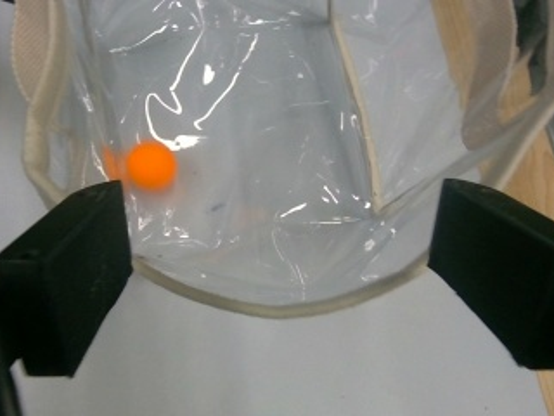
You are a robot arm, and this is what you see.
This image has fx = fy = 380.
1. Looking at this photo, would you say the bag at 302,130 is nearer to the camera than point 73,389?
no
2. 0.1 metres: is point 234,314 farther than that from the camera?
yes
3. Who's closer to the camera, point 120,349 or point 374,37? Tell me briefly.
Point 120,349.
4. Give the depth of the ball at 149,165 relative to the camera. Tell me briefly.
About 0.289 metres from the camera.
